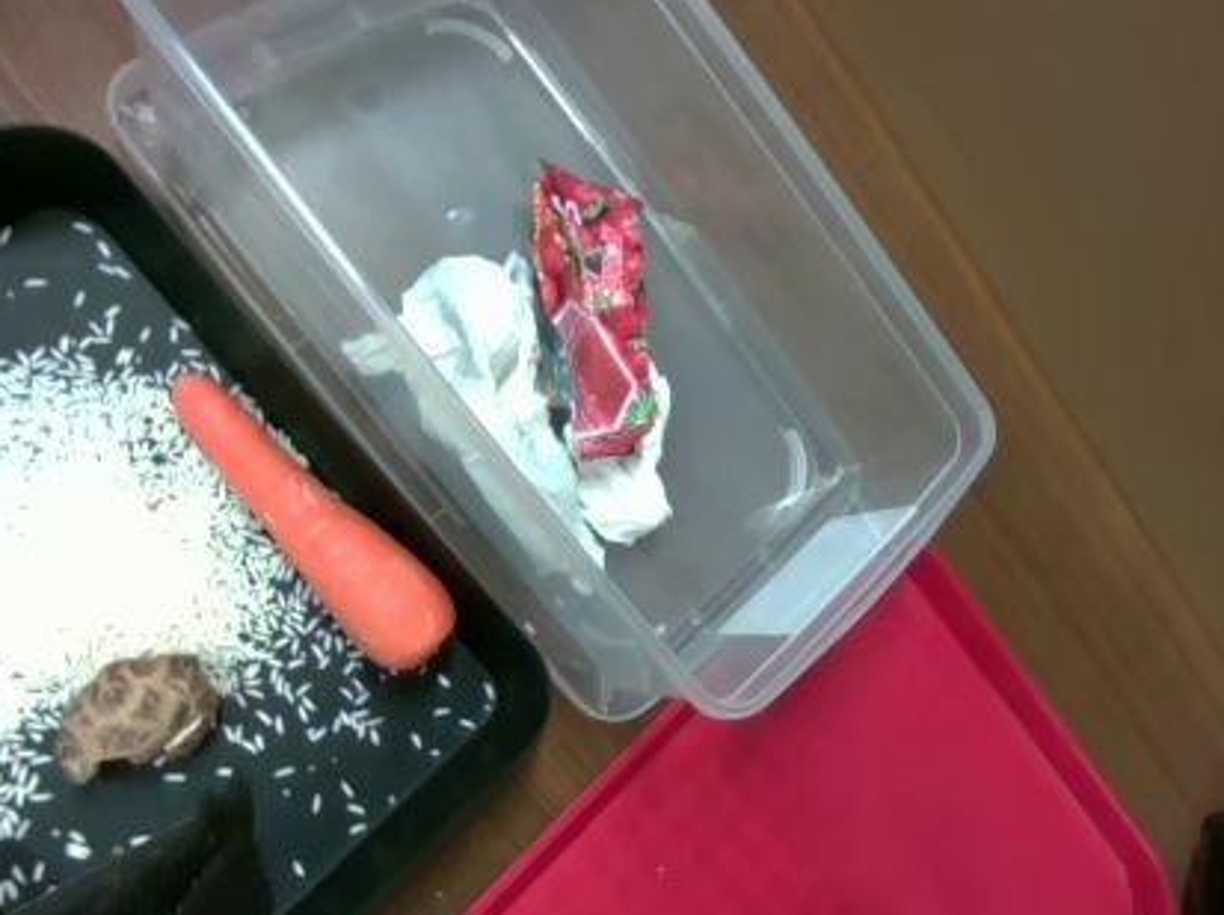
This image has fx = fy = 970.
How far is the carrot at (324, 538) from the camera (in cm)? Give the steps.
Real span ≈ 13.2 cm
Endpoints: (173, 387), (435, 649)
Span in pixels = √((435 - 173)² + (649 - 387)²) = 371 px
Depth = focal length · real span / span in pixels = 970 · 13.2 / 371 = 34.5 cm
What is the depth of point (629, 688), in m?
0.41
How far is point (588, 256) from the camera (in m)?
0.42
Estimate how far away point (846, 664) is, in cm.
46.9
